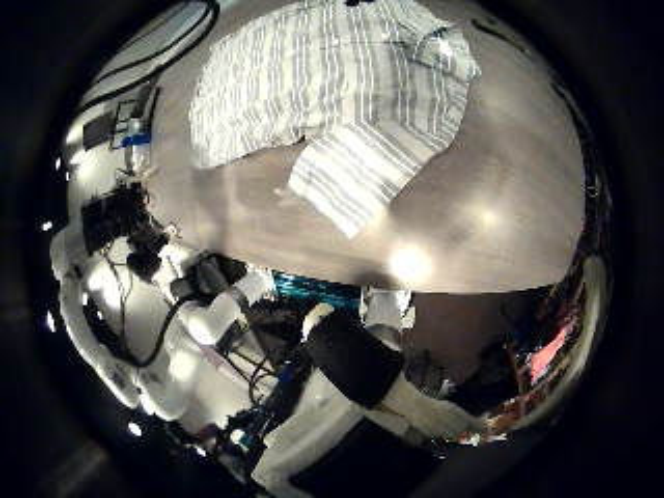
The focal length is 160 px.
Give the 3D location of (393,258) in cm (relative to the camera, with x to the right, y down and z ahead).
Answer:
(12.8, 2.6, 28.8)

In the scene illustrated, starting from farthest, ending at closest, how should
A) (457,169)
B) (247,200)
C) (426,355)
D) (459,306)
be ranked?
(426,355) > (459,306) > (247,200) > (457,169)

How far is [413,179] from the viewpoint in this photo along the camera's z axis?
22.3 cm

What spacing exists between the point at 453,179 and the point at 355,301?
1.363ft

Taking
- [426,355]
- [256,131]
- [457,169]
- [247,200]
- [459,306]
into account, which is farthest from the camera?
[426,355]

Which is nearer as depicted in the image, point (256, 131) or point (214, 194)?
point (256, 131)

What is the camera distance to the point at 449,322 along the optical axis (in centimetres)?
111.0

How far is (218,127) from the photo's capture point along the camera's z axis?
27.8cm

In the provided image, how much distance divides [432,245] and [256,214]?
0.390 m

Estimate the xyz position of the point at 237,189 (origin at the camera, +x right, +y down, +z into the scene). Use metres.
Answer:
(-0.228, -0.141, 0.355)

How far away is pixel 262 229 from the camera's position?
375 millimetres

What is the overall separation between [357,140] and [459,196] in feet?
0.628

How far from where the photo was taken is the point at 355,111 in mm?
199

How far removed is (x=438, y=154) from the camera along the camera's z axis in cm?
19.2

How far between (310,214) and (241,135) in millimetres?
236

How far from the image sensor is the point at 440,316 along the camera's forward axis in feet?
3.678

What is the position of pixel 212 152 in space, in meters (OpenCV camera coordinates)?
(-0.297, -0.241, 0.312)

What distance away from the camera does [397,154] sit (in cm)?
21.1

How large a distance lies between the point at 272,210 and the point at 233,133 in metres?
0.209

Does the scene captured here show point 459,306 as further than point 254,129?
Yes

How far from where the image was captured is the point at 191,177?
1.337ft

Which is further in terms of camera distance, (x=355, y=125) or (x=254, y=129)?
(x=254, y=129)

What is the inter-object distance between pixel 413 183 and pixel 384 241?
0.376 feet
